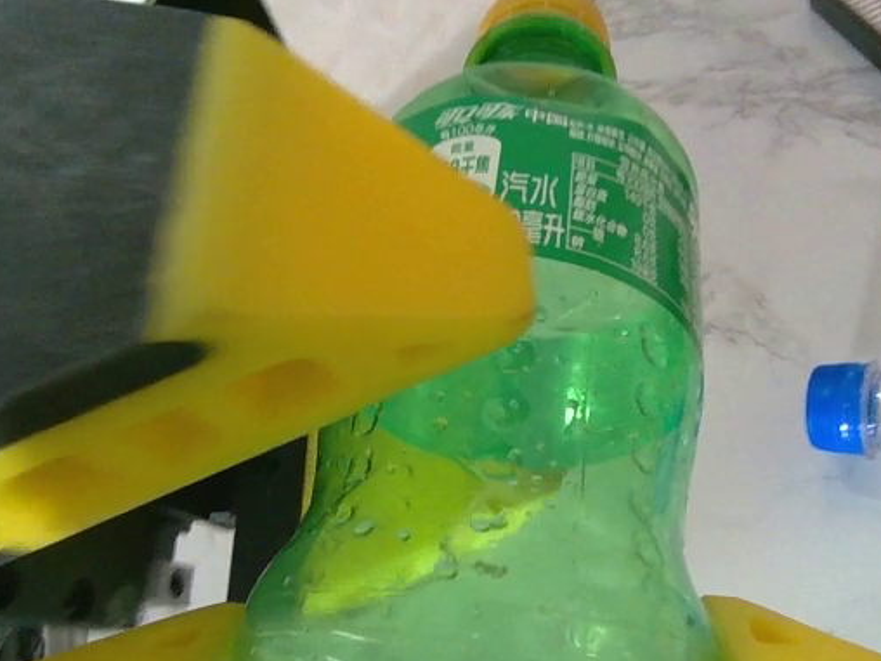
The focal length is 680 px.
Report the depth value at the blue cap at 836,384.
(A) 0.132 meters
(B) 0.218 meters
B
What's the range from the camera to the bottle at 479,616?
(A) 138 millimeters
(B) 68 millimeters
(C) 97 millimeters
B
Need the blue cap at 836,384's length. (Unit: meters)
0.028 meters
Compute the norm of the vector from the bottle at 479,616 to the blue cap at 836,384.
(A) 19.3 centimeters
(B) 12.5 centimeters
A
